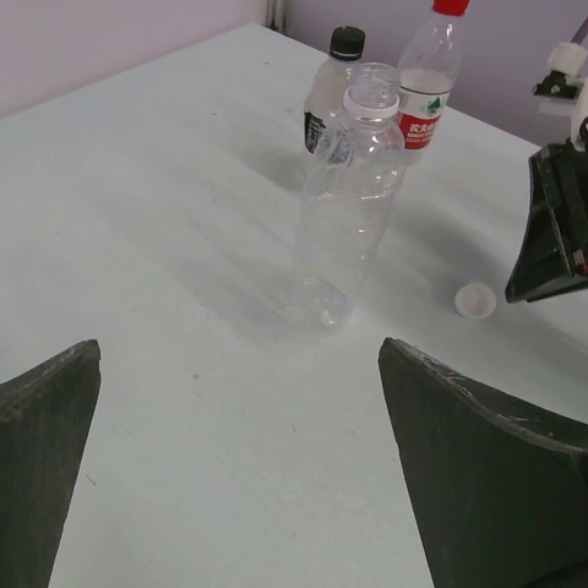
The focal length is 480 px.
Prompt: Which side of the white cap at (477, 300) is the inner side, facing the round black cap at (348, 39), in the image, left or right?
Response: left

Prompt: Dragging the mouse pointer from the white cap at (477, 300) to the round black cap at (348, 39) in this image, which way would it move, right or left?
Response: left

